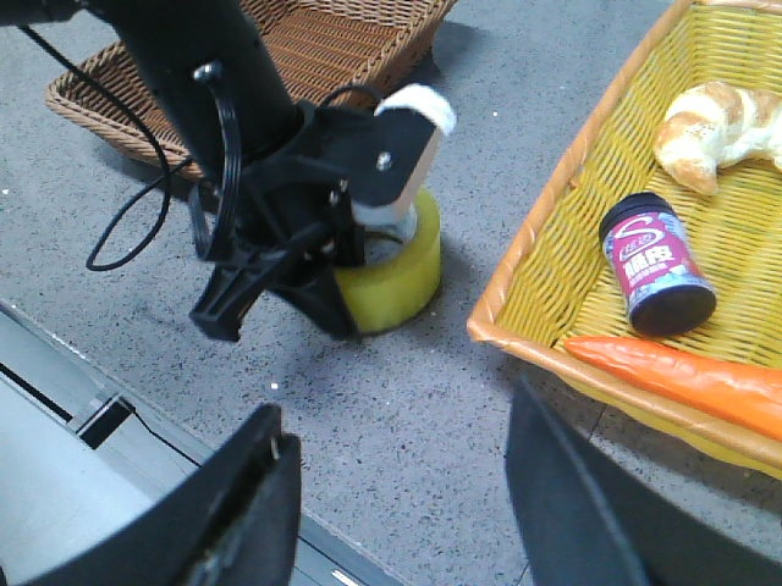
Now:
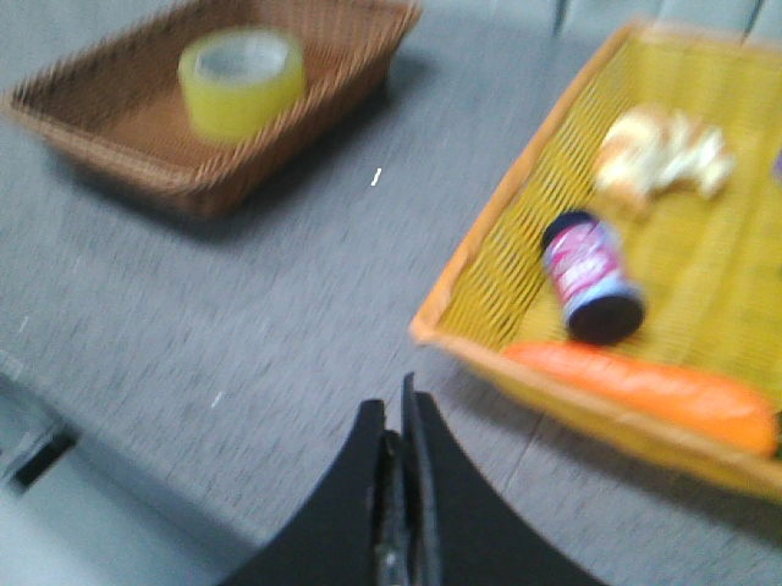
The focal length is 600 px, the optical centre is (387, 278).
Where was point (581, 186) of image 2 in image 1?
[640, 165]
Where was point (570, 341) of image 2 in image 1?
[633, 332]
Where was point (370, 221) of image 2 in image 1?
hidden
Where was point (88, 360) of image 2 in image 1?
[147, 348]
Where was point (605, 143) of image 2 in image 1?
[666, 120]
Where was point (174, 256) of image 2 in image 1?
hidden
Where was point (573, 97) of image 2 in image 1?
[634, 71]
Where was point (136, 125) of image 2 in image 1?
hidden
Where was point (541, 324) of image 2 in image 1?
[602, 311]
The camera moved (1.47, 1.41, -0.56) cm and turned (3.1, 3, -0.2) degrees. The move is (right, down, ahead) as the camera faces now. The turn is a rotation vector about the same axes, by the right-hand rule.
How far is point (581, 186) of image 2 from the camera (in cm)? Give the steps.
In image 1: (640, 165)
Lens distortion: small
With the camera's turn undone = (640, 165) rotated by (-3.1, -3, 0.2) degrees = (602, 201)
Shift in x = 602 - 581 = 21 px
Pixels from centre = 602 - 387 = 215 px
Depth = (focal length * move right - pixels from centre * move ahead) / shift = (600 * 1.47 - 215 * (-0.56)) / 21 = (882 - (-120.4)) / 21 = 1002.4 / 21 = 47.7 cm
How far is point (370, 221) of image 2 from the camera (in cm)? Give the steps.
In image 1: hidden, so can't triangulate
Estimated depth: about 48.8 cm
